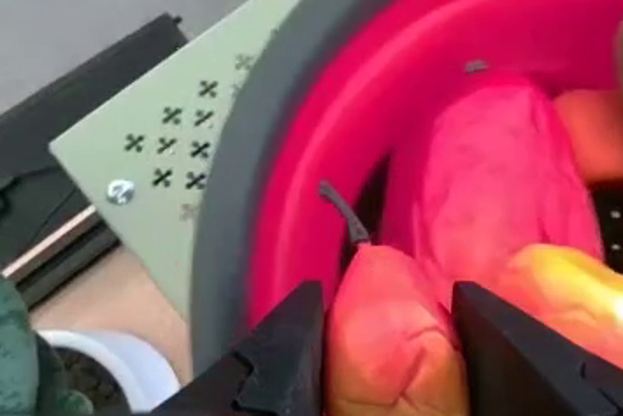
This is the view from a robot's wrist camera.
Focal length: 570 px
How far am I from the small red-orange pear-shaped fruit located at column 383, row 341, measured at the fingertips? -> The gap is 2.2 cm.
